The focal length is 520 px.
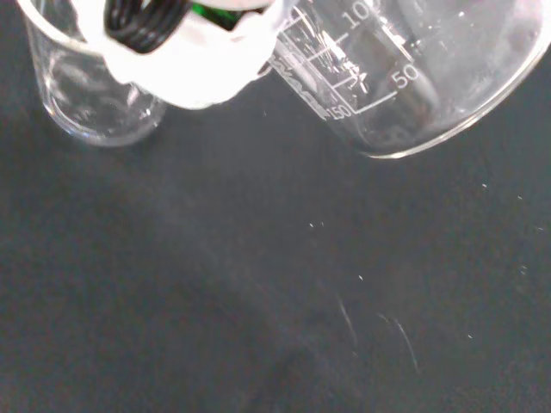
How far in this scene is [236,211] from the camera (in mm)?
291

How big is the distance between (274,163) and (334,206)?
0.145 ft

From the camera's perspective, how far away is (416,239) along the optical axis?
0.326 m

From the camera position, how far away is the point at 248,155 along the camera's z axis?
0.993ft

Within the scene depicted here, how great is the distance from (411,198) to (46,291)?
21.5 cm

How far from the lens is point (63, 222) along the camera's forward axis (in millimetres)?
259

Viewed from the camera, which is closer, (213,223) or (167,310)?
(167,310)

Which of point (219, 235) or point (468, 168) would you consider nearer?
point (219, 235)

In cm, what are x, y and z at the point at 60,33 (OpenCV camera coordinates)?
(-7.6, -6.1, 18.5)

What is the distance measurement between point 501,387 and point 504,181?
0.136 m

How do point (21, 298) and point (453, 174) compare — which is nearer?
point (21, 298)

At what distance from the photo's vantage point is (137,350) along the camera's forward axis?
25.4cm

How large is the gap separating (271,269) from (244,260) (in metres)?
0.016

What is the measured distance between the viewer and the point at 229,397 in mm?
262

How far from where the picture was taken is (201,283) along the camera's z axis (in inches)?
10.76

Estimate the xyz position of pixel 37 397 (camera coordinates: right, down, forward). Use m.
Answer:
(-0.106, 0.085, 0.235)

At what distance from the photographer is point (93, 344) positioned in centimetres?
24.9
